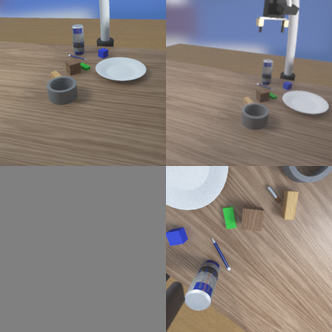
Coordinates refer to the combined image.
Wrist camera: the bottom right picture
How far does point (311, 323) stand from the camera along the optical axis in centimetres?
51.6

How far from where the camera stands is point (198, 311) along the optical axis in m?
1.705

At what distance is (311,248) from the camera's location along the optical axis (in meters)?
0.402

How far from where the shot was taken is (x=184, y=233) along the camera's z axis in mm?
366

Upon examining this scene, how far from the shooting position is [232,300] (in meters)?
0.464

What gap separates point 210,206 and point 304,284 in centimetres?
34.4

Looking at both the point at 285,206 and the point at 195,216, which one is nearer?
the point at 285,206

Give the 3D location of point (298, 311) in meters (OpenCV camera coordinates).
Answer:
(0.162, 0.208, 0.492)

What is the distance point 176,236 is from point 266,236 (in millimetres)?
219

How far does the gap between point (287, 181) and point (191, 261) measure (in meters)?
0.314

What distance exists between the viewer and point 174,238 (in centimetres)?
34.5

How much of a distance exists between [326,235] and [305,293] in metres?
0.186

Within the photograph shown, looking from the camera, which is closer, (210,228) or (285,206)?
(285,206)

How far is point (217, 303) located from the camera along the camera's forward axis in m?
0.468

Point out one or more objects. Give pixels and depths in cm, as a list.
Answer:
- block (229, 217): 35.0 cm
- pen (221, 255): 39.2 cm
- can (203, 286): 29.9 cm
- battery (273, 194): 33.4 cm
- cube (252, 218): 31.9 cm

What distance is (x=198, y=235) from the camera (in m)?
0.378

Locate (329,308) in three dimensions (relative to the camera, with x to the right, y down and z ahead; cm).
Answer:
(26.4, 19.5, 49.0)
